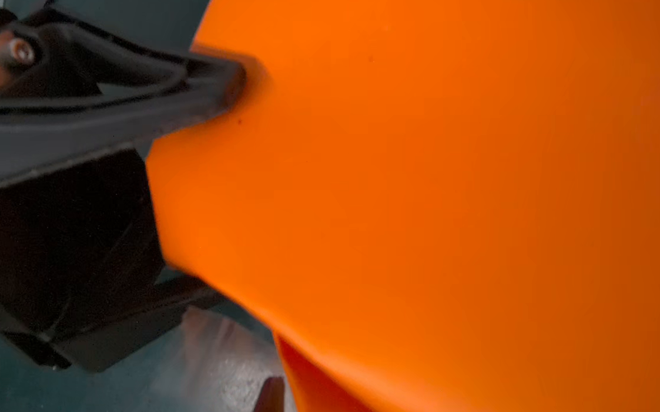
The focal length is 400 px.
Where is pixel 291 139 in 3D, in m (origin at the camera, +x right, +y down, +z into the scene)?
(-0.008, -0.013, 0.079)

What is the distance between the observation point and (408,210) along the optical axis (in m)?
0.063

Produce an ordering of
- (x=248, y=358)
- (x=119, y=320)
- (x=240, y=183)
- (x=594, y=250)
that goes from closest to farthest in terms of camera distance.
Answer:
1. (x=594, y=250)
2. (x=240, y=183)
3. (x=119, y=320)
4. (x=248, y=358)

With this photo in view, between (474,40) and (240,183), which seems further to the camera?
(240,183)

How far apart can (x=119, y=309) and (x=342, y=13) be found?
0.106 meters

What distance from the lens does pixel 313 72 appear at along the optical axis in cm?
8.0

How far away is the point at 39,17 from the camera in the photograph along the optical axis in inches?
3.98

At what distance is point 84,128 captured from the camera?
81mm

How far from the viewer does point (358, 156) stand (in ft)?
0.230

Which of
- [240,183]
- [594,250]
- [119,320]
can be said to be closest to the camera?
[594,250]

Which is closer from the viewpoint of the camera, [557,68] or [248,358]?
[557,68]

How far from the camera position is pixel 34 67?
9.7cm

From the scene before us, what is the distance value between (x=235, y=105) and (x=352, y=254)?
44mm

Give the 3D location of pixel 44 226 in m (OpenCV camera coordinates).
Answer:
(-0.090, 0.006, 0.114)

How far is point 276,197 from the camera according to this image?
78 millimetres

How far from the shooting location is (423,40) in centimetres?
6.8

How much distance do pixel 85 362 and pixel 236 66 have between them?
11.1cm

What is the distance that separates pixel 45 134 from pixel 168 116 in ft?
0.093

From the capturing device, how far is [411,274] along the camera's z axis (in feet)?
0.206

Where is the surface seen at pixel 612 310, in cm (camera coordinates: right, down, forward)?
(3.5, 1.2, 5.5)

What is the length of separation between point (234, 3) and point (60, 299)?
10.3 cm

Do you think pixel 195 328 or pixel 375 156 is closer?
pixel 375 156
